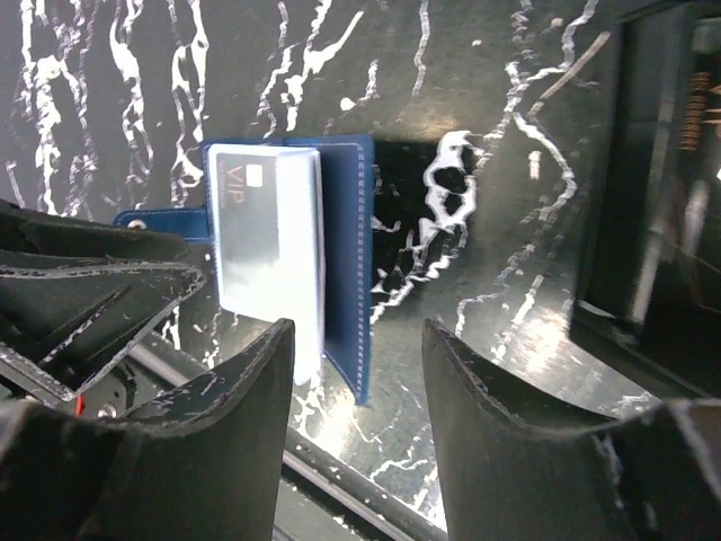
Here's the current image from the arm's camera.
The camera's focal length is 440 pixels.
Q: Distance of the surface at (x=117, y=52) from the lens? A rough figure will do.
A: ~0.27 m.
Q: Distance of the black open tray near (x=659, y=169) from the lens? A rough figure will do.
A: ~0.12 m.
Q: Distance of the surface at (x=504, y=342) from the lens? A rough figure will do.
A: ~0.20 m.
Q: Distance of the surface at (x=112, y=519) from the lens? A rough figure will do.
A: ~0.05 m.
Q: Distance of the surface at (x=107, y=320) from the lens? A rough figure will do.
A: ~0.20 m.
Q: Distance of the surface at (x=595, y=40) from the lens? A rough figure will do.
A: ~0.16 m.
